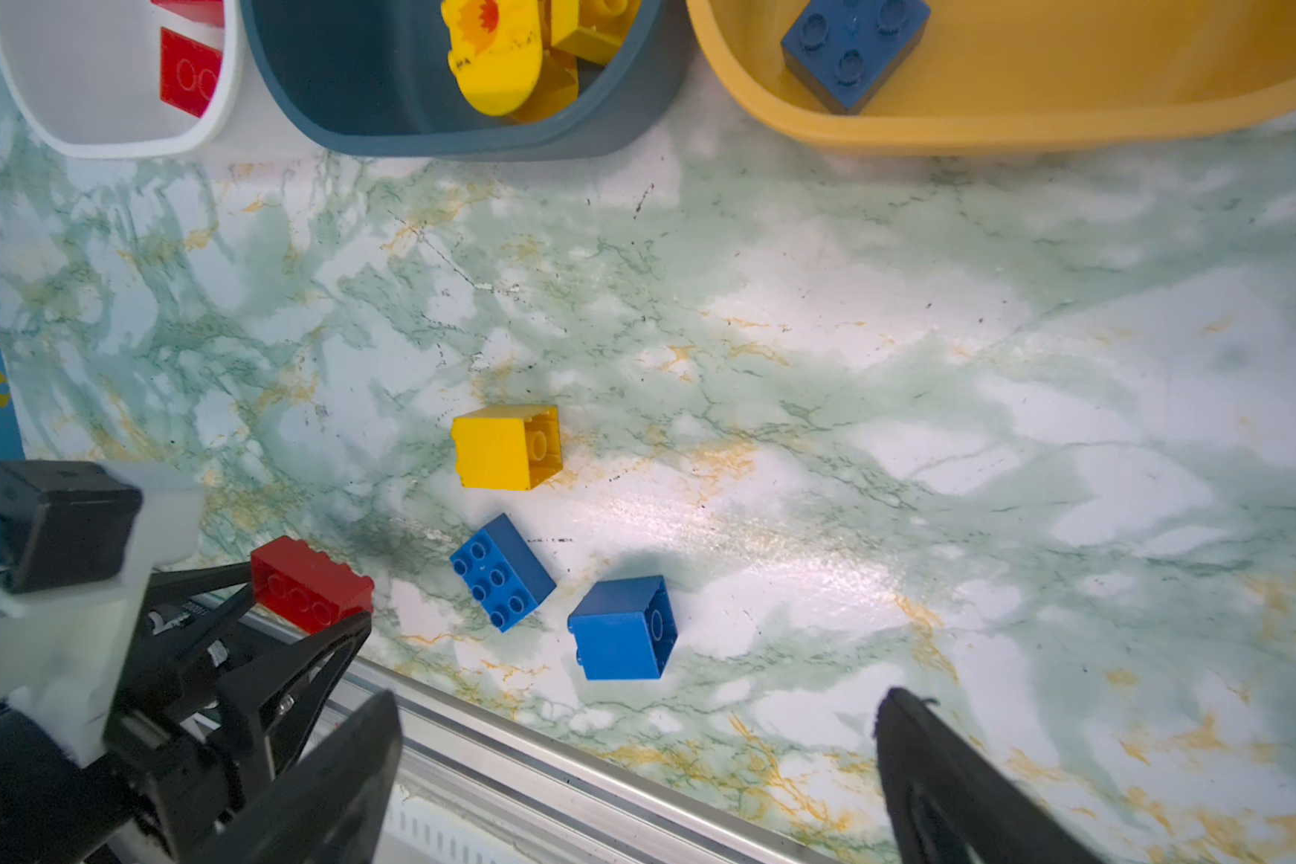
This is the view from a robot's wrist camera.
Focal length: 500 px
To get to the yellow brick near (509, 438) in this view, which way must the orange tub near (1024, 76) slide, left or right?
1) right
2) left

2)

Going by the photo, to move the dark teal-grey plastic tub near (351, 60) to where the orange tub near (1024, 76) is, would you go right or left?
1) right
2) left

1)

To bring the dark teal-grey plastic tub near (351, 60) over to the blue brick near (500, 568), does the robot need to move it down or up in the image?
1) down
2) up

1)

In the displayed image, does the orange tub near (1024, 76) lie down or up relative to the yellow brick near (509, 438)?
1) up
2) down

1)

